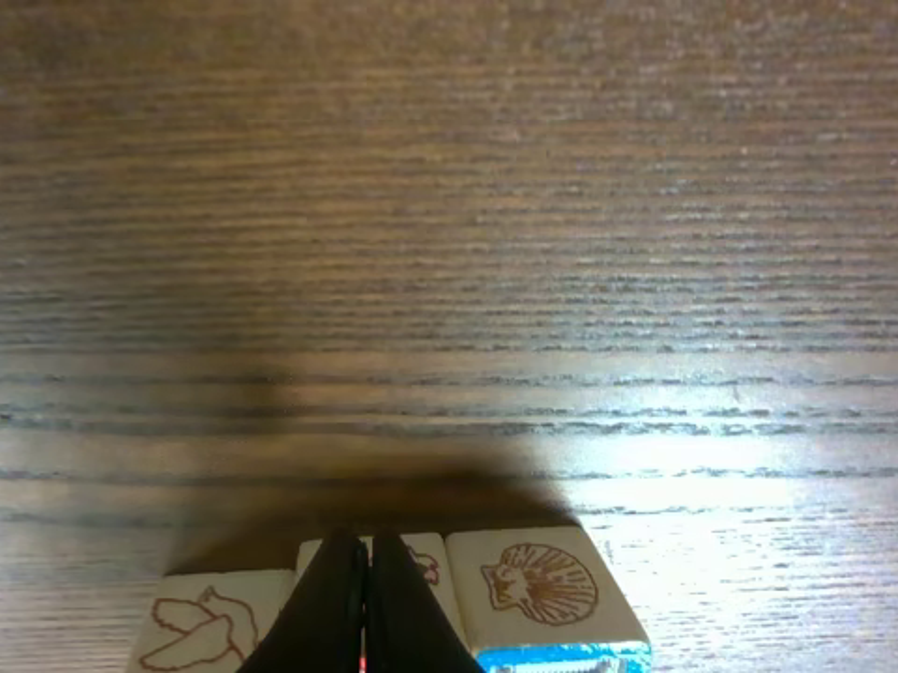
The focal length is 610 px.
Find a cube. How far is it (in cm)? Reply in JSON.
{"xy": [547, 614], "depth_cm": 10.7}
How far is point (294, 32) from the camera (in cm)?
9.6
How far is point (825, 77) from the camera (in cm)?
10.0
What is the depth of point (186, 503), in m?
0.122
